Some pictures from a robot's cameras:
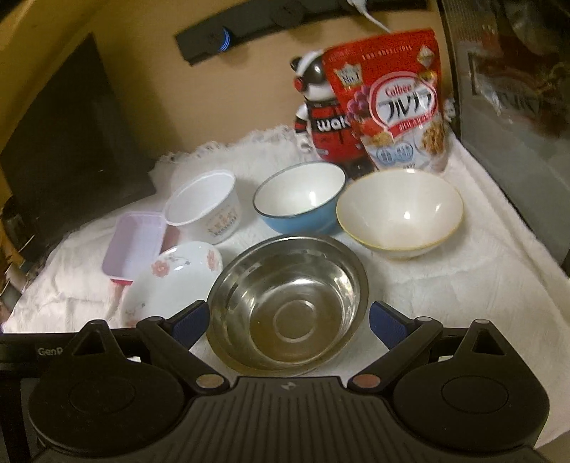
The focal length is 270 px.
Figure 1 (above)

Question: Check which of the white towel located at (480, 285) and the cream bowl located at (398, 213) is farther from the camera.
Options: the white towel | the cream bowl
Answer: the cream bowl

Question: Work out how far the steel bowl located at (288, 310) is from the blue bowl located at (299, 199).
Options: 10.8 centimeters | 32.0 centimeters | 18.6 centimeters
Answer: 18.6 centimeters

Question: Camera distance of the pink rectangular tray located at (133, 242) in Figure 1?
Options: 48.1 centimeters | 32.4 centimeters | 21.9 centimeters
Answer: 48.1 centimeters

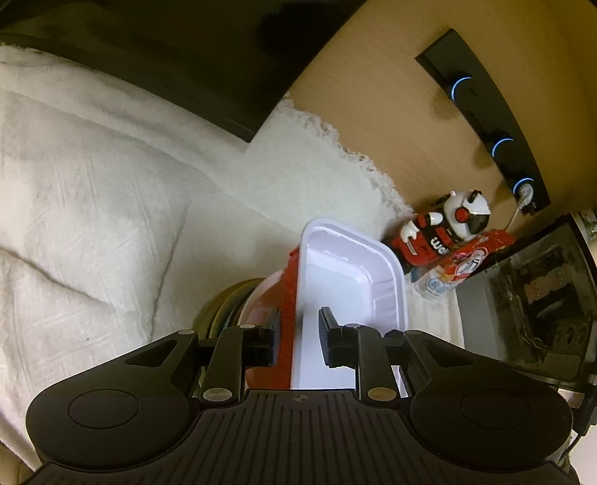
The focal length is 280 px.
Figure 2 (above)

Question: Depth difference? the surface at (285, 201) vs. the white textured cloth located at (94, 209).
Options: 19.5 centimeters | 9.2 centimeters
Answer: 19.5 centimeters

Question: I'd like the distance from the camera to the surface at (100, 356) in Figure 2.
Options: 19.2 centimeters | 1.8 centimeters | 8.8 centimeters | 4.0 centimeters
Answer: 19.2 centimeters

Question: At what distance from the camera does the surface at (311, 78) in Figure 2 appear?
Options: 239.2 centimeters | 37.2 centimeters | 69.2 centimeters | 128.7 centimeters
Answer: 37.2 centimeters

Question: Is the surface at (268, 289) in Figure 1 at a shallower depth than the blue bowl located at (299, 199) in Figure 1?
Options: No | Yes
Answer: Yes

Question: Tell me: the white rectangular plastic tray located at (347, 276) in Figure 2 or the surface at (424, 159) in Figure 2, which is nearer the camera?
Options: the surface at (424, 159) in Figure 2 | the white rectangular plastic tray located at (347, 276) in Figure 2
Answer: the white rectangular plastic tray located at (347, 276) in Figure 2

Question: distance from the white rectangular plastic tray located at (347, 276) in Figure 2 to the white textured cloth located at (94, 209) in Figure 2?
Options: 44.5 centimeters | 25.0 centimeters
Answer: 25.0 centimeters

